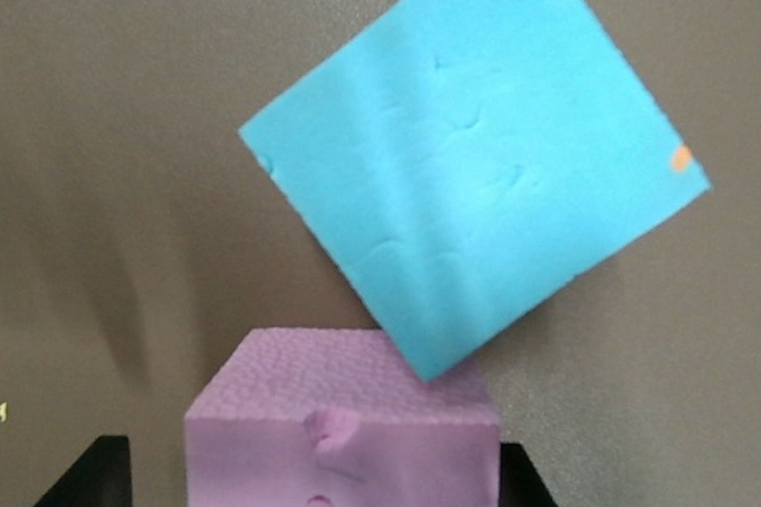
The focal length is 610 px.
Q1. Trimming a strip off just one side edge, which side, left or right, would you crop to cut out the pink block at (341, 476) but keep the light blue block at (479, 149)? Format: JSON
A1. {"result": "left"}

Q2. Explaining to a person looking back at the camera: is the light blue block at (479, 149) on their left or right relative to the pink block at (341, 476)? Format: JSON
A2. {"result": "left"}

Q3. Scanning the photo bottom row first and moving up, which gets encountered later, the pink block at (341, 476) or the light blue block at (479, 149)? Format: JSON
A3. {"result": "the light blue block"}

